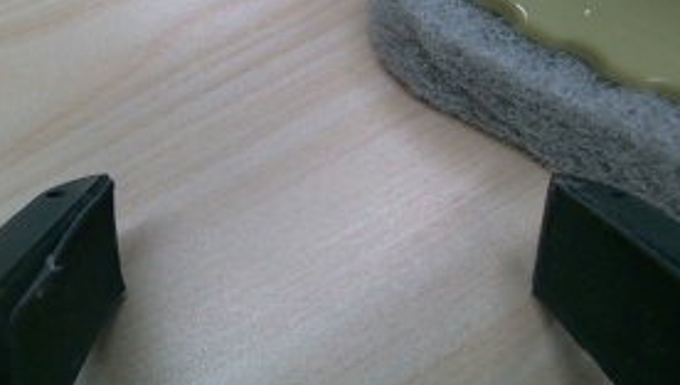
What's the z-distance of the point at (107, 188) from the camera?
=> 8.1 centimeters
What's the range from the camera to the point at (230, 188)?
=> 10.9 centimeters
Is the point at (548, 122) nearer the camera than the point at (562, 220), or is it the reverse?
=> the point at (562, 220)
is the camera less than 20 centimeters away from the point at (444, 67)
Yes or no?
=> yes
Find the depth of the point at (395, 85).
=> 12.6 centimeters
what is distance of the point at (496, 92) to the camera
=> 11.2 centimeters
